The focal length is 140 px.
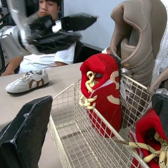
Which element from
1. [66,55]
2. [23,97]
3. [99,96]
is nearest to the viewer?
[99,96]

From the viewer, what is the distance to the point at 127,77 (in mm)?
233

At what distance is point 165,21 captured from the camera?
0.201 m

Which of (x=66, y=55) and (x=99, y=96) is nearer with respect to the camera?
(x=99, y=96)

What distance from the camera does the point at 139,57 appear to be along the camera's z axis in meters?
0.209

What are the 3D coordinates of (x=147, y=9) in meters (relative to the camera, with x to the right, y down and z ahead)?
(0.093, -0.110, 0.194)

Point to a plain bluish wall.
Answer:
(87, 6)

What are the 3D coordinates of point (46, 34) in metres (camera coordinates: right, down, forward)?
(-0.066, -0.088, 0.244)

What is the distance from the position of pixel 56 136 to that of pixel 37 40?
0.164 metres

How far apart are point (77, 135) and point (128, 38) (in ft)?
0.815

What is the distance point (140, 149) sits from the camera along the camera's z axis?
0.150m

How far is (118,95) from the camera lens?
229mm

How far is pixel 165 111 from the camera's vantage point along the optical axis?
3.33 inches

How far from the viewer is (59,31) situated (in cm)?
23.4

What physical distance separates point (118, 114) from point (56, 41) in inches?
6.52

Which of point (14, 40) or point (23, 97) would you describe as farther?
point (23, 97)

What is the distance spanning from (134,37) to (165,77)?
0.096 metres

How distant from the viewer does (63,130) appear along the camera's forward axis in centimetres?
35.4
